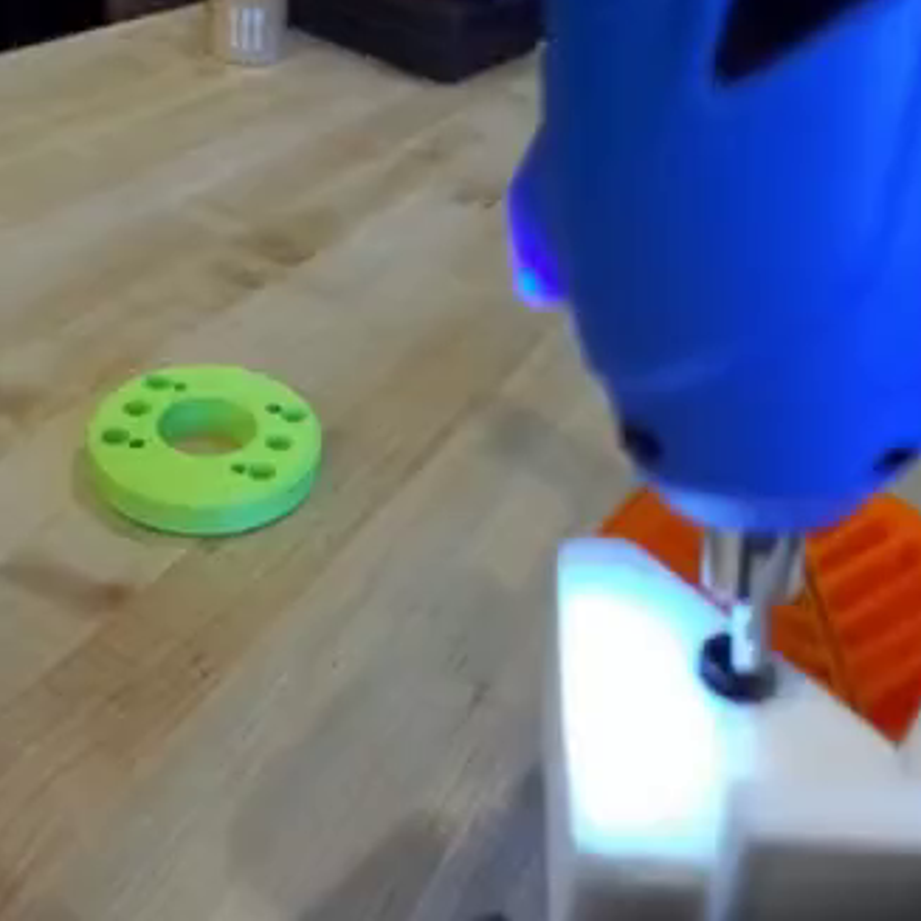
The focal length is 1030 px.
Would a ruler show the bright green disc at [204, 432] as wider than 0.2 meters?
No.
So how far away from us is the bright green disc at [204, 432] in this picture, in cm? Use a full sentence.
The distance between the lens and the bright green disc at [204, 432] is 43.1 centimeters.
